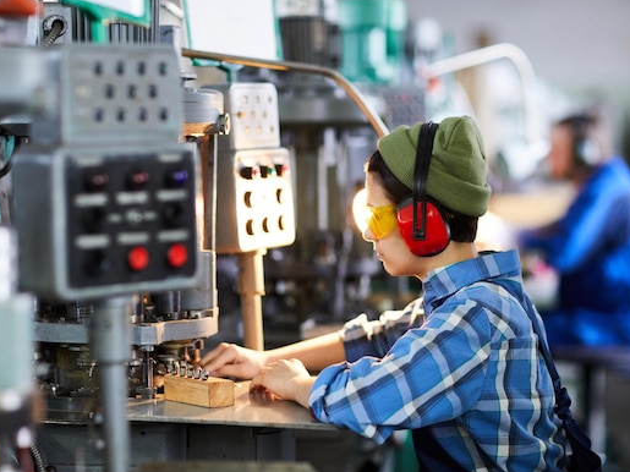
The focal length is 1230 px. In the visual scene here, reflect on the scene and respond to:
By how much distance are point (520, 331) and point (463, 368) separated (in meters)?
0.16

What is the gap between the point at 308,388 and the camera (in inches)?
83.7

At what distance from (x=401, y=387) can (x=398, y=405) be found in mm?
30

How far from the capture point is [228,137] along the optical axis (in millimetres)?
2362

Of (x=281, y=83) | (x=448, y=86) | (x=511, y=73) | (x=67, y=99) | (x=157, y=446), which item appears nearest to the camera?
(x=67, y=99)

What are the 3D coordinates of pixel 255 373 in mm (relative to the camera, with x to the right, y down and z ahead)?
(-116, 267, 2388)

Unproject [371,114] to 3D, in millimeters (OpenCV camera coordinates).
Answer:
(121, -261, 2652)

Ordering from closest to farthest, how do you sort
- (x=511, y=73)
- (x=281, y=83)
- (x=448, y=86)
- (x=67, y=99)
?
(x=67, y=99) → (x=281, y=83) → (x=448, y=86) → (x=511, y=73)

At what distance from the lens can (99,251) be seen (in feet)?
5.06

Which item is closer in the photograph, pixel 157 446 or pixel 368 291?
pixel 157 446

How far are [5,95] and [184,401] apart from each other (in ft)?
3.07

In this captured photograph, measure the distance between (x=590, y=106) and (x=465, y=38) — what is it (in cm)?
130

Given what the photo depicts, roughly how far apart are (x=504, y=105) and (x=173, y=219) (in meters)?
8.89

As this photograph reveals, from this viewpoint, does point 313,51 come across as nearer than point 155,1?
No

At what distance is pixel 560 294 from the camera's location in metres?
5.16

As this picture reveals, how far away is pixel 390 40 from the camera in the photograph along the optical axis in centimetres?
464

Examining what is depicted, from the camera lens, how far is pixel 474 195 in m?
2.14

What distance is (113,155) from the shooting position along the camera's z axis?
5.07 ft

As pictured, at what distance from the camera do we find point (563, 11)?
10615mm

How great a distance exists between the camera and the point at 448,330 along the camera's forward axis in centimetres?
203

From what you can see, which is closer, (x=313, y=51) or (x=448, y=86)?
(x=313, y=51)

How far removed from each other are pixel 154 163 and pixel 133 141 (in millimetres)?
46

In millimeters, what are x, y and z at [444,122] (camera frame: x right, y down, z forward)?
(227, -198, 2163)
